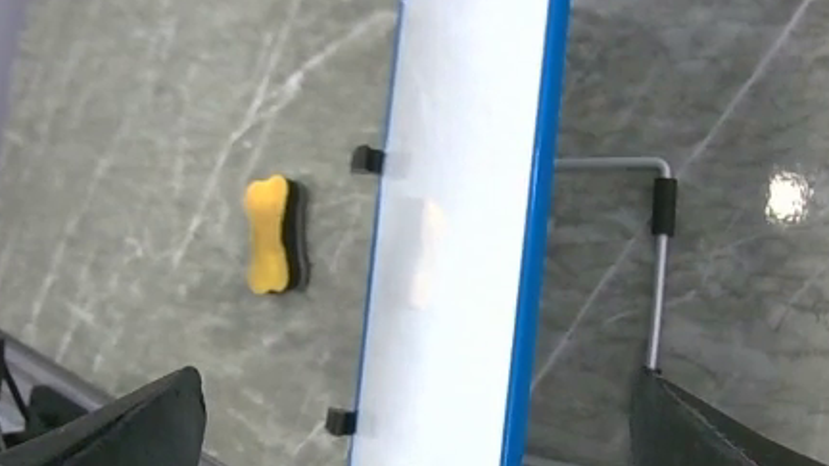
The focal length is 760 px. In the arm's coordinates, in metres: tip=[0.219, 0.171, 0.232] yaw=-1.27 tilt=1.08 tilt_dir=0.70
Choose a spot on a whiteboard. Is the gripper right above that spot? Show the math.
Whiteboard: pixel (465, 190)
Going straight down, the gripper lands at: (733, 370)
Error right in the picture ~ -0.062 m
Error up in the picture ~ 0.067 m
Picture right, in the arm's axes = (cos(yaw), sin(yaw)) = (cos(-1.27), sin(-1.27)) = (0.296, -0.955)
Picture up, in the arm's axes = (-sin(yaw), cos(yaw)) = (0.955, 0.296)
Move = error right * picture right + error up * picture up = -0.062 * (0.296, -0.955) + 0.067 * (0.955, 0.296) = (0.046, 0.079) m
Target = tip + move = (0.219, 0.171) + (0.046, 0.079) = (0.265, 0.250) m
Length of the move = sqrt(0.046**2 + 0.079**2) = 0.091 m
Lined up (within 0.02 m)? 0.091 >= 0.02, so no
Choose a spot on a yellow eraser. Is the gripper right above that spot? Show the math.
Yellow eraser: pixel (277, 196)
Going straight down, the gripper lands at: (733, 370)
Error right in the picture ~ -0.265 m
Error up in the picture ~ 0.105 m
Picture right, in the arm's axes = (cos(yaw), sin(yaw)) = (cos(-1.27), sin(-1.27)) = (0.296, -0.955)
Picture up, in the arm's axes = (-sin(yaw), cos(yaw)) = (0.955, 0.296)
Move = error right * picture right + error up * picture up = -0.265 * (0.296, -0.955) + 0.105 * (0.955, 0.296) = (0.022, 0.284) m
Target = tip + move = (0.219, 0.171) + (0.022, 0.284) = (0.241, 0.455) m
Length of the move = sqrt(0.022**2 + 0.284**2) = 0.285 m
Lined up (within 0.02 m)? 0.285 >= 0.02, so no
